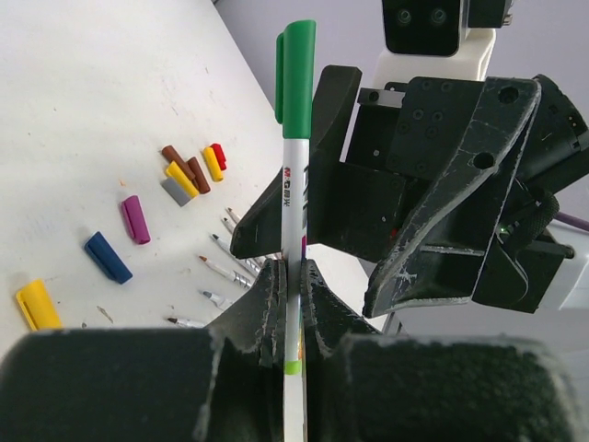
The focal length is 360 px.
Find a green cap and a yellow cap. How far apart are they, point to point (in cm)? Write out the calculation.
Green cap: pixel (295, 43), depth ≈ 11.9 cm
Yellow cap: pixel (33, 299), depth ≈ 20.9 cm
Difference in the image plane ≈ 18.5 cm
Depth difference = 20.9 - 11.9 = 9.0 cm
Distance = √(difference in the image plane² + depth difference²) = √(18.5² + 9.0²) = 20.6 cm
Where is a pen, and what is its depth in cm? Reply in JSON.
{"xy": [234, 276], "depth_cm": 36.6}
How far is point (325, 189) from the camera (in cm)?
19.7
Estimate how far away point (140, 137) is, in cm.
35.7
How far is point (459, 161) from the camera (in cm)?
14.9
